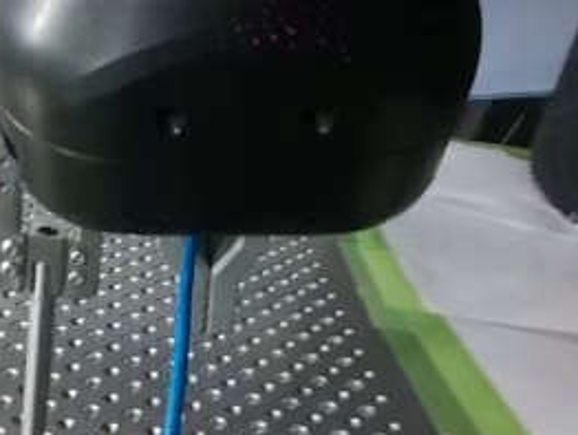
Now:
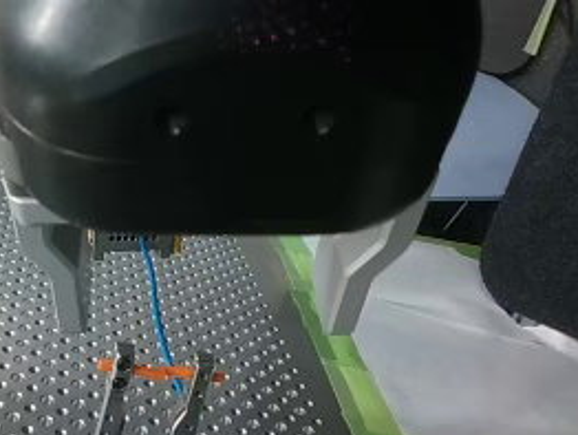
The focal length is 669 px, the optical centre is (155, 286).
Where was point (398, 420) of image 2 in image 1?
[421, 296]
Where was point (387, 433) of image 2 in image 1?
[407, 307]
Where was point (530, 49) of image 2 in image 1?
out of view
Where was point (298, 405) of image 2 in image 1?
[310, 280]
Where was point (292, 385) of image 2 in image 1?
[304, 263]
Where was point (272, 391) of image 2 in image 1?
[281, 268]
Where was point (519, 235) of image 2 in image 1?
[574, 126]
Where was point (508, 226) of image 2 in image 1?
[562, 117]
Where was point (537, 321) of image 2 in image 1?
out of view
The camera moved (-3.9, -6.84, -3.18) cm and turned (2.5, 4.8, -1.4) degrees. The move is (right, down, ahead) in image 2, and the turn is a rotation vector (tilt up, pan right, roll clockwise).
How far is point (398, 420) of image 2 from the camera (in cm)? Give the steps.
Match in image 1: (421, 296)
Lens distortion: small
Corrected for the turn = (421, 296) rotated by (-2.5, -4.8, 1.4) degrees = (358, 330)
Disparity in y = 330 − 420 = -90 px
Pixels from centre = 330 − 286 = 44 px
Depth = (focal length × move down − pixels from centre × move ahead) ÷ disparity = (669 × (-6.84) − 44 × (-3.18)) ÷ (-90) = (-4575.96 − (-139.92)) ÷ (-90) = -4436.04 ÷ (-90) = 49.3 cm
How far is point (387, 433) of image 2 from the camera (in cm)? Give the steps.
Match in image 1: (407, 307)
Lens distortion: small
Corrected for the turn = (407, 307) rotated by (-2.5, -4.8, 1.4) degrees = (344, 341)
Disparity in y = 341 − 433 = -92 px
Pixels from centre = 341 − 286 = 55 px
Depth = (focal length × move down − pixels from centre × move ahead) ÷ disparity = (669 × (-6.84) − 55 × (-3.18)) ÷ (-92) = (-4575.96 − (-174.9)) ÷ (-92) = -4401.06 ÷ (-92) = 47.8 cm
